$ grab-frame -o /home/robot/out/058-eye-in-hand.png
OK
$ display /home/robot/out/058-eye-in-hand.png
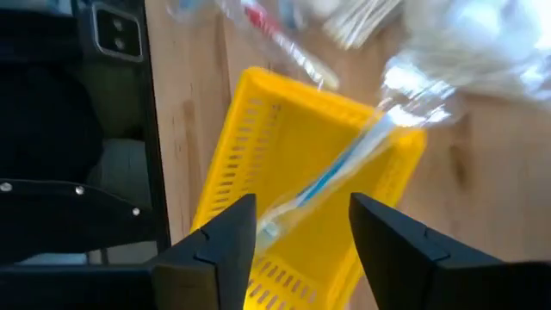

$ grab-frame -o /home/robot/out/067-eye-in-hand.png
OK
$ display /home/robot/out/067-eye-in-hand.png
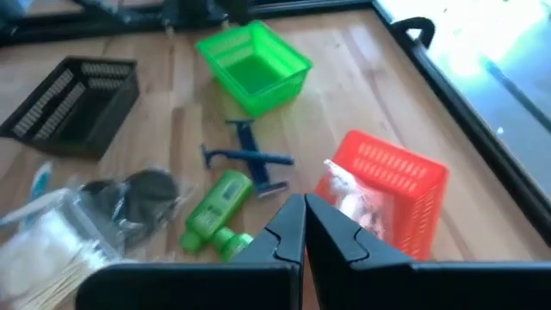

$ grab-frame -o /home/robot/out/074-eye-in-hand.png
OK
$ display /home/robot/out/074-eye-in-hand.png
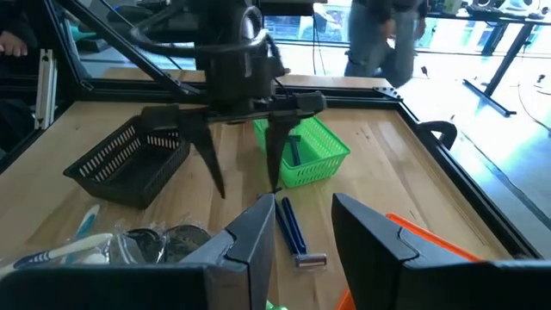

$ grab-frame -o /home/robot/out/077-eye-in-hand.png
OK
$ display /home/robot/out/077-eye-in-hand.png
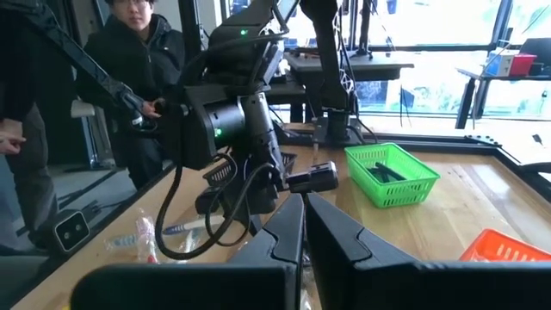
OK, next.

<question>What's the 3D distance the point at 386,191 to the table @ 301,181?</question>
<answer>18.5 cm</answer>
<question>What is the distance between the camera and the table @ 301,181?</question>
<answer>33.4 cm</answer>
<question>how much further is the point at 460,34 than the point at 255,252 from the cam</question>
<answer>287.8 cm</answer>
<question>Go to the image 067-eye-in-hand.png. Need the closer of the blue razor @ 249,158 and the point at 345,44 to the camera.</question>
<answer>the blue razor @ 249,158</answer>
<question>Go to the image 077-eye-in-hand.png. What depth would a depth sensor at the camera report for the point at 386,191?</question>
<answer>44.6 cm</answer>
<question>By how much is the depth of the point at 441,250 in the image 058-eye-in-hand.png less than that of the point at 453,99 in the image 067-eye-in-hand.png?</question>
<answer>34.7 cm</answer>
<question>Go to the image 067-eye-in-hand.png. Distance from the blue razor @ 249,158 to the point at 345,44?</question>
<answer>31.5 cm</answer>
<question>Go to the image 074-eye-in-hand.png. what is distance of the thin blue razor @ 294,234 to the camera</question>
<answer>36.0 cm</answer>
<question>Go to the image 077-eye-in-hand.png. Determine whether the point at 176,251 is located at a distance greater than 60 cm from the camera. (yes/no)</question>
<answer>no</answer>
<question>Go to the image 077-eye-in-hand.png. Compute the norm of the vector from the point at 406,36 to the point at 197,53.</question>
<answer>307.1 cm</answer>
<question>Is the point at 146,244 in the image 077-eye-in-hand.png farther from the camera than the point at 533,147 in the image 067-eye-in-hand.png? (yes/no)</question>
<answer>no</answer>
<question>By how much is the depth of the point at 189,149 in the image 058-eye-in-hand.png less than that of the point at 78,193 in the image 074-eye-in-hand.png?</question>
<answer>12.3 cm</answer>
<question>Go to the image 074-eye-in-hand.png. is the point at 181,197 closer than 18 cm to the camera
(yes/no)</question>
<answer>no</answer>
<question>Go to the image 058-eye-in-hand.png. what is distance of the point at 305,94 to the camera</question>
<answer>16.2 cm</answer>
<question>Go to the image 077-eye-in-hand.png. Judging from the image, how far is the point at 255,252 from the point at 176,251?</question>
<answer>36.3 cm</answer>
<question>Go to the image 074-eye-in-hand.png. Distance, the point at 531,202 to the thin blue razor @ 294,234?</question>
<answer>201.3 cm</answer>
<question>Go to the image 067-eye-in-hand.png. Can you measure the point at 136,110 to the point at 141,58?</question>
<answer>13.3 cm</answer>
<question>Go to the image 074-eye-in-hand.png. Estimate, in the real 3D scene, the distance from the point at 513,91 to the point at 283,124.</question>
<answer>377.2 cm</answer>
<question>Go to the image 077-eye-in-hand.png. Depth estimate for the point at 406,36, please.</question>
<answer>307.0 cm</answer>
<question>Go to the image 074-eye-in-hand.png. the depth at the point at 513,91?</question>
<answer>300.5 cm</answer>
